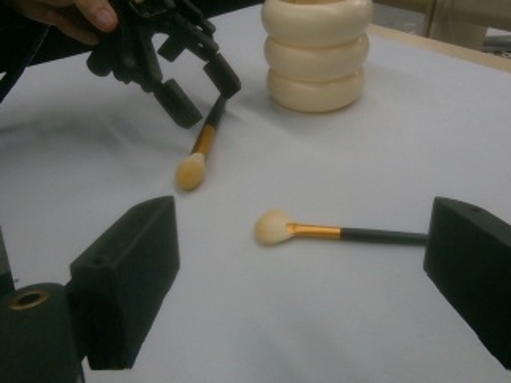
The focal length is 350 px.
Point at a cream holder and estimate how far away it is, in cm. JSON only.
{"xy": [315, 27], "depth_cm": 29.0}
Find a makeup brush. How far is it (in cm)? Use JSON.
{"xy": [275, 229], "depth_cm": 22.9}
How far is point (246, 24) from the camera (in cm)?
57.5
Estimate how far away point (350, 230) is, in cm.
22.7
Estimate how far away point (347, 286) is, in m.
0.204
